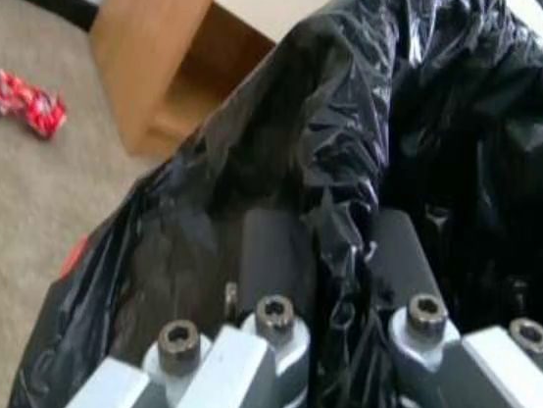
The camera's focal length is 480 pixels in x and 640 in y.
range to the spot at pixel (321, 70)	0.134 m.
true distance the spot at pixel (375, 113) to the spot at pixel (4, 240)	0.634 m.
the spot at pixel (375, 113) z distance from camera	0.129 m.
